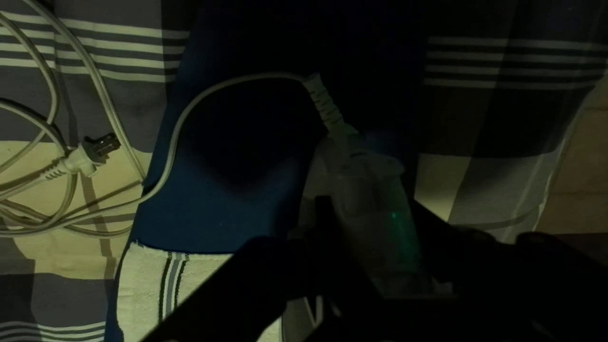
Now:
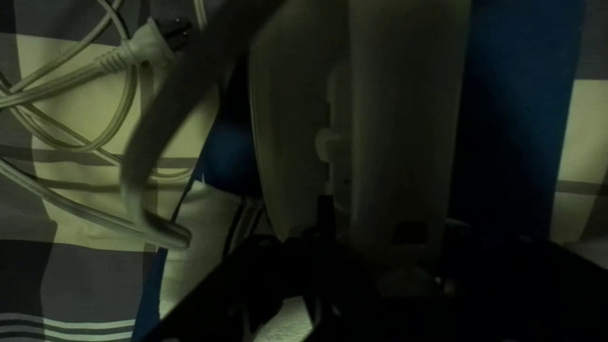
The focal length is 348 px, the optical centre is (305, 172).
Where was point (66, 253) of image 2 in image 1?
[45, 282]
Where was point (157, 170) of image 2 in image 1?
[105, 227]
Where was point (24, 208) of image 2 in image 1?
[7, 256]
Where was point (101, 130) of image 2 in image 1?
[55, 206]
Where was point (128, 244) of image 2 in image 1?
[91, 275]
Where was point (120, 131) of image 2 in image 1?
[70, 205]
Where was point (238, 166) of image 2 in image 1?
[162, 232]
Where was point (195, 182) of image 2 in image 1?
[132, 243]
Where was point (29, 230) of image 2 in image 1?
[13, 269]
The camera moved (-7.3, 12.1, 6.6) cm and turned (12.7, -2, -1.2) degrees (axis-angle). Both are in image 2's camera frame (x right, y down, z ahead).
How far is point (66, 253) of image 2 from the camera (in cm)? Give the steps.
In image 1: (45, 282)
Lens distortion: small
Corrected for the turn = (45, 282) rotated by (-12.7, 2, 1.2) degrees = (36, 364)
Parallax in y = 364 - 253 = 111 px
Pixels from centre = 364 - 172 = 192 px
Depth = (focal length * move down - pixels from centre * move ahead) / parallax = (348 * 12.1 - 192 * 6.6) / 111 = (4210.8 - 1267.2) / 111 = 2943.6 / 111 = 26.5 cm
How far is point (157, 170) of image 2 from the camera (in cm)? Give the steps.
In image 1: (105, 227)
Lens distortion: small
Corrected for the turn = (105, 227) rotated by (-12.7, 2, 1.2) degrees = (107, 304)
Parallax in y = 304 - 170 = 134 px
Pixels from centre = 304 - 172 = 132 px
Depth = (focal length * move down - pixels from centre * move ahead) / parallax = (348 * 12.1 - 132 * 6.6) / 134 = (4210.8 - 871.2) / 134 = 3339.6 / 134 = 24.9 cm
